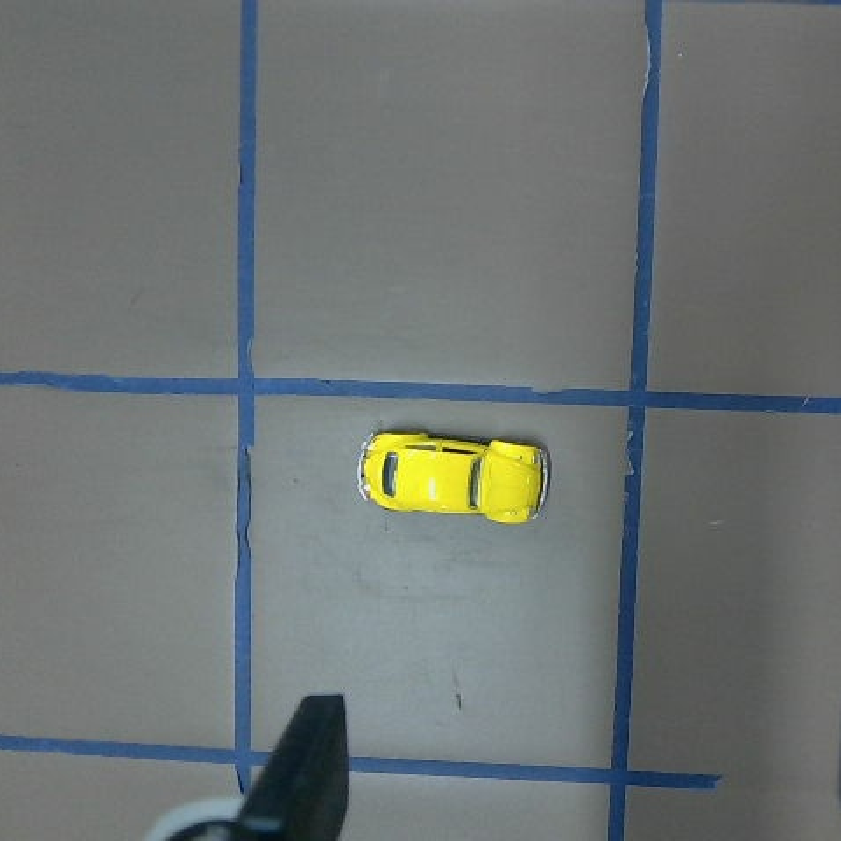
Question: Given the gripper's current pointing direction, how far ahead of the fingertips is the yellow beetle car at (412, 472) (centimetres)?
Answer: 30.6 cm

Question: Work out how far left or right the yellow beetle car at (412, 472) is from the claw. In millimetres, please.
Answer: Left 79 mm

